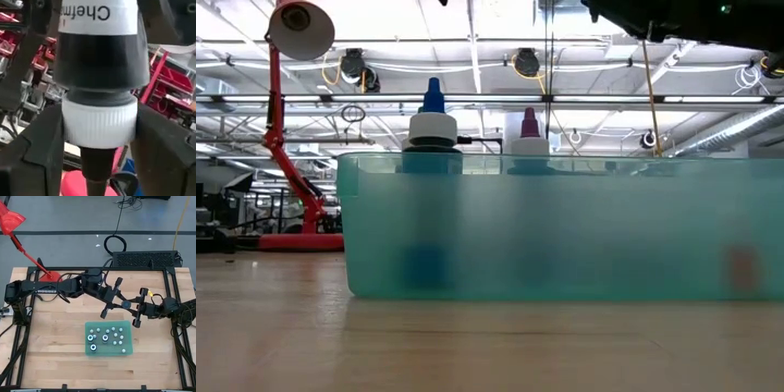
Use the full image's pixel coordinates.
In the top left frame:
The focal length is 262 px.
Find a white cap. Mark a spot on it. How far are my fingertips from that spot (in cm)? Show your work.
Where the fingertips would meet: at (96, 111), depth ~ 10.9 cm
White cap: at (99, 121), depth ~ 8.2 cm
Ahead = object depth - fingertip depth = 8.2 - 10.9 = -2.7 cm
Right of the fingertips ~ -0.2 cm
Down from the fingertips ~ -0.1 cm
Total distance = sqrt(ahead**2 + right**2 + down**2) = sqrt((-2.7)**2 + (-0.2)**2 + (-0.1)**2) = 2.7 cm
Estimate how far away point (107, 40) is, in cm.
8.1
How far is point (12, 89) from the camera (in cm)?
59.7
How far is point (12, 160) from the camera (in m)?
0.059
